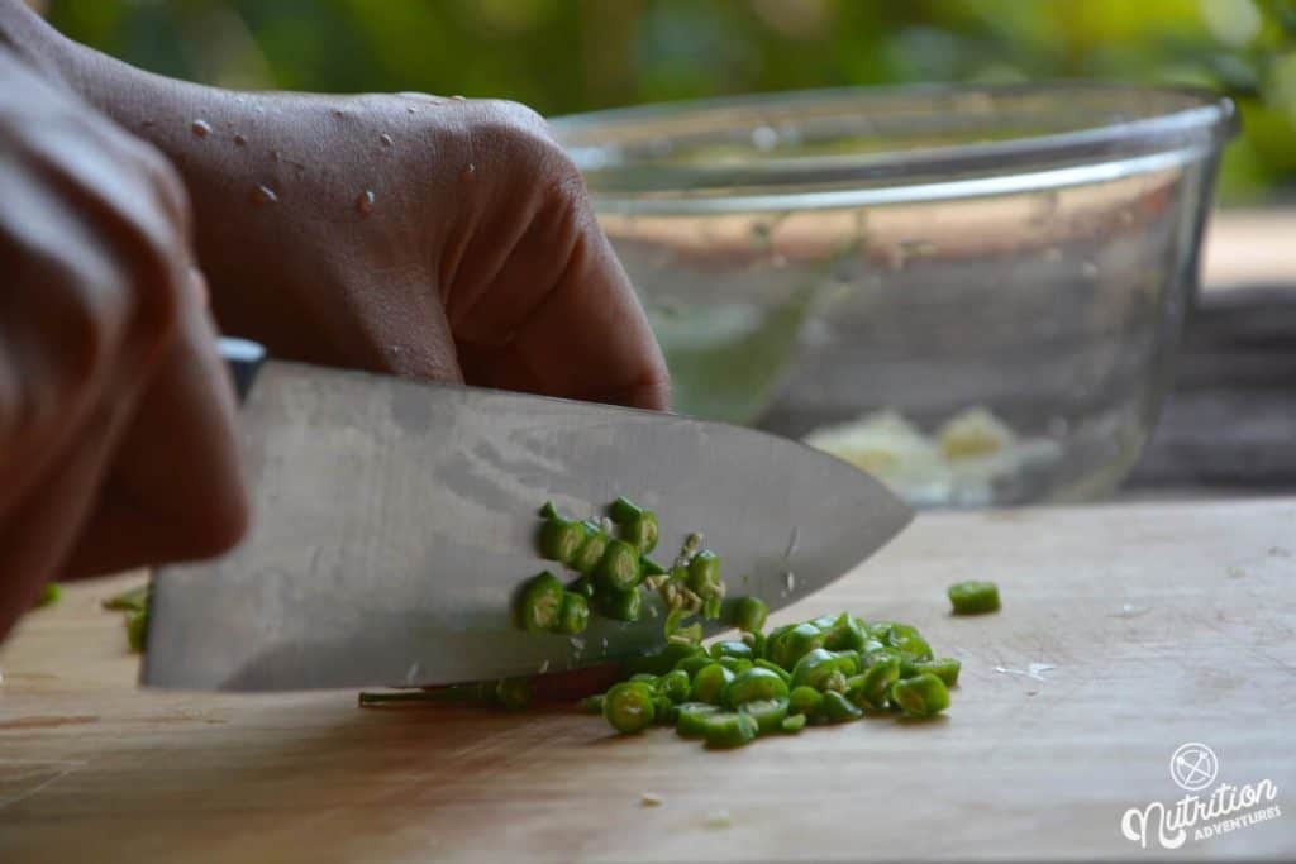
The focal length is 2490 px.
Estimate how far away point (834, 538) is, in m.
0.674
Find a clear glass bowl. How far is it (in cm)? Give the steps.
Location: (922, 271)
Edges: (605, 229), (1191, 297)
Span in pixels = sqrt((1191 - 605)**2 + (297 - 229)**2) = 590 px
True span ~ 19.5 cm
Distance = focal length * true span / span in pixels = 2490 * 19.5 / 590 = 82.3 cm
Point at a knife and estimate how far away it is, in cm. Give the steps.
Location: (465, 528)
Edges: (153, 580), (878, 486)
Span in pixels = sqrt((878 - 153)**2 + (580 - 486)**2) = 731 px
True span ~ 17.1 cm
Distance = focal length * true span / span in pixels = 2490 * 17.1 / 731 = 58.2 cm
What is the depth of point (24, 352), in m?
0.461
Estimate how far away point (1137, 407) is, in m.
0.846
